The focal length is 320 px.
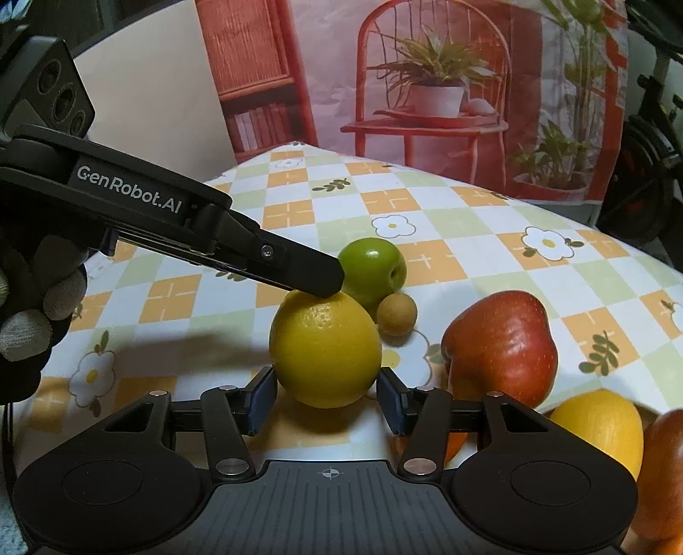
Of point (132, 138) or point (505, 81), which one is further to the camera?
point (132, 138)

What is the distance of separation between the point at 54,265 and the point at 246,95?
27.50 inches

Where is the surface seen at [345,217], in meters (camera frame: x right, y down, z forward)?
(0.018, -0.082, 0.312)

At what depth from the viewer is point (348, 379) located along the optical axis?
120 mm

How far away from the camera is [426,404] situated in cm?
8.5

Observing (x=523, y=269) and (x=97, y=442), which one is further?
(x=523, y=269)

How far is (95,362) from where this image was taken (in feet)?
0.699

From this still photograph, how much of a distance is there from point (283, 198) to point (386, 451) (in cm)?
30.0

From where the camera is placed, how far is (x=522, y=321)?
4.84 inches

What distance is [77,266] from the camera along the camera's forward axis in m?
0.104

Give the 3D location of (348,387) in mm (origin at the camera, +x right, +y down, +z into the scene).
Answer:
(8, 35, 122)

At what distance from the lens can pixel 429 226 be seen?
0.284 meters

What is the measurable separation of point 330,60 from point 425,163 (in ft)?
1.185

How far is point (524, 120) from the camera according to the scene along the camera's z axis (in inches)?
25.57

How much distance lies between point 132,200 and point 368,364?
10.1 centimetres

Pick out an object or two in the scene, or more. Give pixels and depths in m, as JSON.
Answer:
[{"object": "table", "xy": [470, 222], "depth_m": 0.282}]

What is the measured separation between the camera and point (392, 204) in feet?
1.049

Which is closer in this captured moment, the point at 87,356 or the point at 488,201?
the point at 87,356
